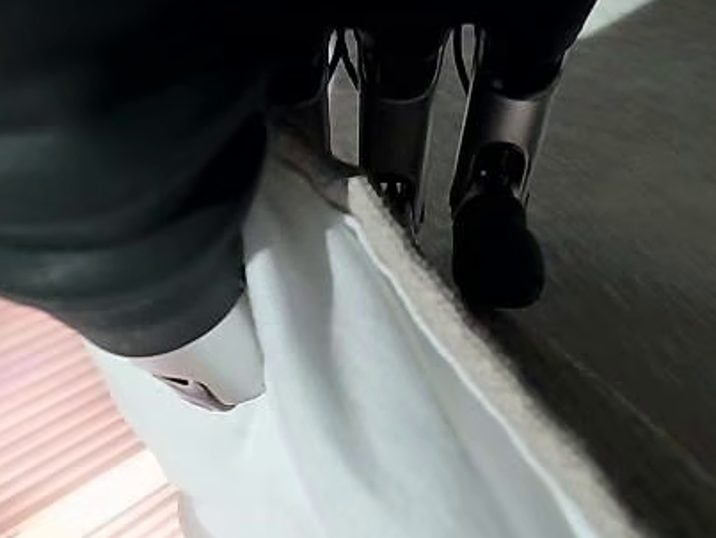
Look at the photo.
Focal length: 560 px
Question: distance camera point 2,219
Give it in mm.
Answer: I'd say 70 millimeters.

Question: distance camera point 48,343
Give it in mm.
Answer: I'd say 914 millimeters.

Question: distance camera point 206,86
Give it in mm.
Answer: I'd say 72 millimeters.

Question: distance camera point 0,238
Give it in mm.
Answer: I'd say 75 millimeters.

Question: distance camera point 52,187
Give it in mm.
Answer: I'd say 68 millimeters.

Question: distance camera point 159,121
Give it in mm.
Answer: I'd say 70 millimeters.

